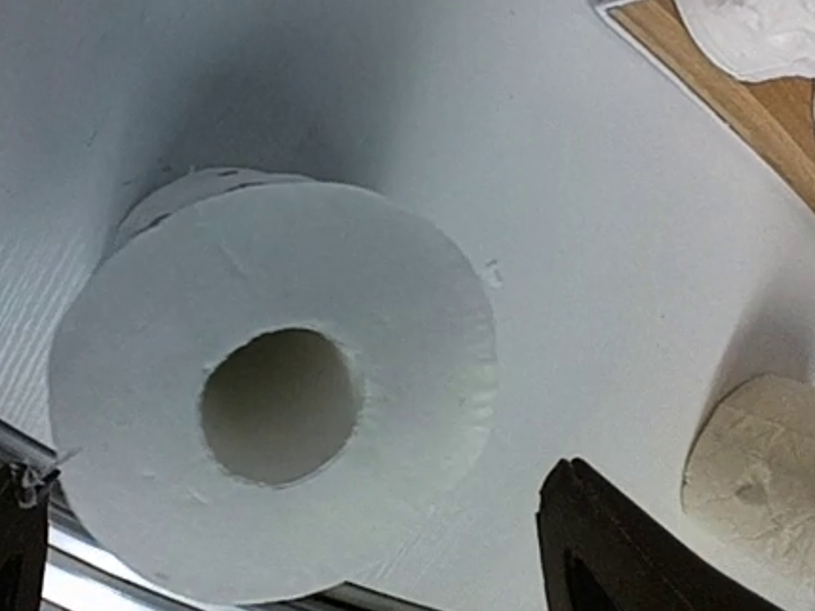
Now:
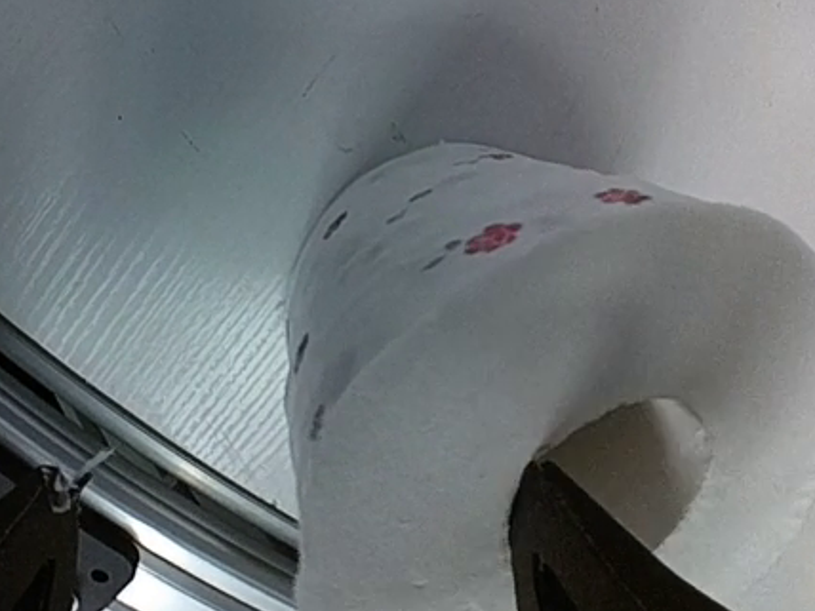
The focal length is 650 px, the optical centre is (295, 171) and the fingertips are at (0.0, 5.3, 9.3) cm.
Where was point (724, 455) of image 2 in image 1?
[374, 371]
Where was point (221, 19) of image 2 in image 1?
[23, 89]
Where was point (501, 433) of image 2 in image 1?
[174, 353]
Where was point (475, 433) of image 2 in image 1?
[155, 355]
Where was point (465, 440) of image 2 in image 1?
[149, 360]
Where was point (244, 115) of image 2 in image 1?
[46, 163]
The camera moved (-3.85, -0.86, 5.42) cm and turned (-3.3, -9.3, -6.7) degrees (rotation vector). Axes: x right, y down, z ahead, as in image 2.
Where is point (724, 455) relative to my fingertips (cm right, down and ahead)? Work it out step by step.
Match in image 1: (374, 371)
Lens distortion: too large to triangulate
Estimated depth: about 9.2 cm
Right of the camera: about 7.7 cm
Down from the camera: about 5.1 cm
From the fingertips = (right, down, depth) - fingertips = (7.7, 5.1, 9.2) - (0.0, 5.3, 9.3) = (7.7, -0.2, -0.1) cm
Would closing now pinch that exact spot? no
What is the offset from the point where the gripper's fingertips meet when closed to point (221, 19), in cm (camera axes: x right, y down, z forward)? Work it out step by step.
Match in image 1: (23, 89)
Lens distortion: too large to triangulate
Estimated depth: about 19.3 cm
Right of the camera = (x - centre x) * depth / focal length = (221 - 295) * 19.3 / 650 = -2.2 cm
Down from the camera = (y - centre y) * depth / focal length = (19 - 171) * 19.3 / 650 = -4.5 cm
From the fingertips = (right, down, depth) - fingertips = (-2.2, -4.5, 19.3) - (0.0, 5.3, 9.3) = (-2.2, -9.8, 10.0) cm
Would closing now pinch that exact spot? no
